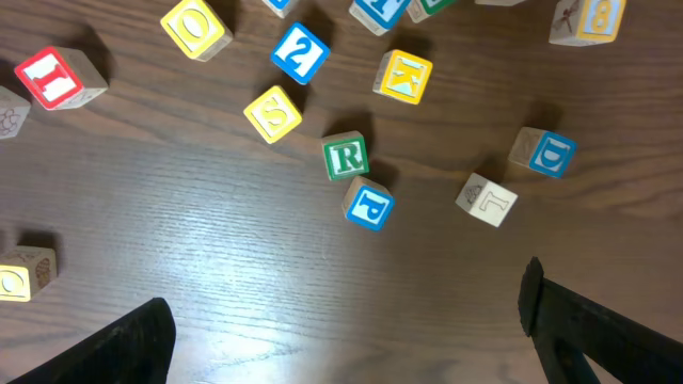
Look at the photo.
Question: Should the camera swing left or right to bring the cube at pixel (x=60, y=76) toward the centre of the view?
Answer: left

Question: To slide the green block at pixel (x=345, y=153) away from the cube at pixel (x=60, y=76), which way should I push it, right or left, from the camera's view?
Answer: right

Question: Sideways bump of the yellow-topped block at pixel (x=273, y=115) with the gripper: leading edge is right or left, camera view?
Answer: left

